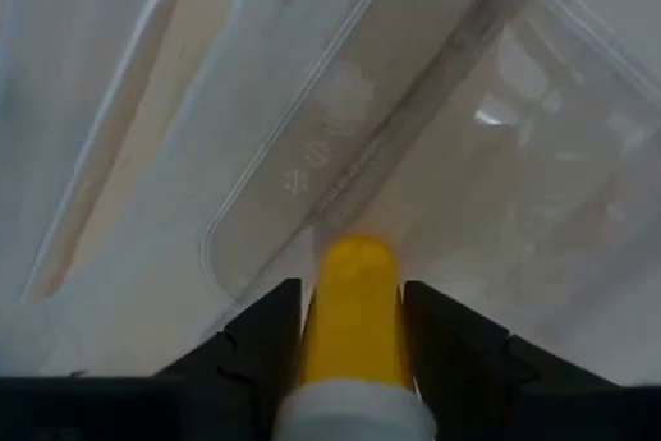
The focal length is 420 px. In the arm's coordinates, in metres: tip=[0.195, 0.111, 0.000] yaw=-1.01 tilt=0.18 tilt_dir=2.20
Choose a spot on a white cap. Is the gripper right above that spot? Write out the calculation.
White cap: pixel (356, 417)
Going straight down, the gripper lands at: (365, 280)
Offset right in the picture ≈ 0.004 m
Offset up in the picture ≈ 0.016 m (measured parallel to the ground, though from here the point appears below the landing spot)
Picture right, in the arm's axes = (cos(yaw), sin(yaw)) = (cos(-1.01), sin(-1.01)) = (0.532, -0.847)
Picture up, in the arm's axes = (-sin(yaw), cos(yaw)) = (0.847, 0.532)
Move = offset right × picture right + offset up × picture up = 0.004 × (0.532, -0.847) + 0.016 × (0.847, 0.532) = (0.016, 0.005) m
Target = tip + move = (0.195, 0.111) + (0.016, 0.005) = (0.211, 0.116) m
Length of the move = √(0.016² + 0.005²) = 0.017 m
Lined up (within 0.02 m)? 0.017 < 0.02, so yes
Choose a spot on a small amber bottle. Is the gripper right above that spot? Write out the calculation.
Small amber bottle: pixel (350, 311)
Going straight down, the gripper lands at: (365, 280)
Offset right in the picture ≈ 0.001 m
Offset up in the picture ≈ 0.015 m (measured parallel to the ground, though from here the point appears below the landing spot)
Picture right, in the arm's axes = (cos(yaw), sin(yaw)) = (cos(-1.01), sin(-1.01)) = (0.532, -0.847)
Picture up, in the arm's axes = (-sin(yaw), cos(yaw)) = (0.847, 0.532)
Move = offset right × picture right + offset up × picture up = 0.001 × (0.532, -0.847) + 0.015 × (0.847, 0.532) = (0.013, 0.007) m
Target = tip + move = (0.195, 0.111) + (0.013, 0.007) = (0.208, 0.118) m
Length of the move = √(0.013² + 0.007²) = 0.015 m
Lined up (within 0.02 m)? 0.015 < 0.02, so yes
